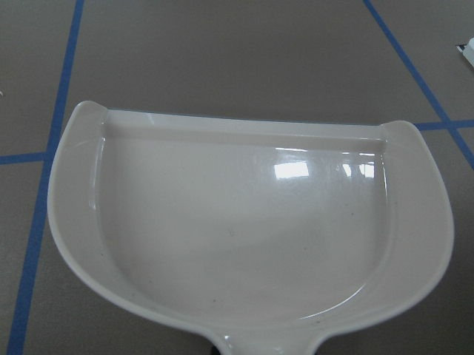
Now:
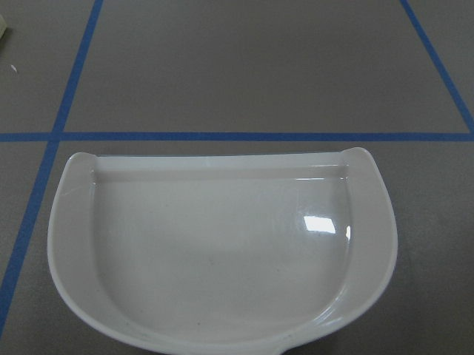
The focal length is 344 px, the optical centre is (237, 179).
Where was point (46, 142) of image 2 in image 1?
[42, 162]
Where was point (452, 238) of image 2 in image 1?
hidden
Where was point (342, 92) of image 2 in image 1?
[322, 92]
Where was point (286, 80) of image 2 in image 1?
[269, 85]
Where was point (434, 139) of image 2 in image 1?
hidden
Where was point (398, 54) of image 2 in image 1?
[369, 52]
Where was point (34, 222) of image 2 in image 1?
[40, 241]
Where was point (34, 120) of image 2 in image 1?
[27, 141]
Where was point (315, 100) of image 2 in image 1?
[298, 102]
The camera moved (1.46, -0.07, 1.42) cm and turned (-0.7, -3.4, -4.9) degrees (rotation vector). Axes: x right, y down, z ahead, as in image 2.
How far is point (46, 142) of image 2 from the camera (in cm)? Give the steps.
Same point in image 1: (42, 162)
Lens distortion: small
With the camera's turn undone = (42, 162) rotated by (0.7, 3.4, 4.9) degrees = (70, 143)
Parallax in x = 70 - 46 = 24 px
Pixels from centre = 70 - 237 = -167 px
Depth = (focal length · move right - pixels from centre · move ahead) / parallax = (344 · 1.46 - (-167) · 1.42) / 24 = (502.24 - (-237.14)) / 24 = 739.38 / 24 = 30.8 cm
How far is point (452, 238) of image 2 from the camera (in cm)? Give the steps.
Same point in image 1: hidden, so can't triangulate
Estimated depth ≈ 27.0 cm
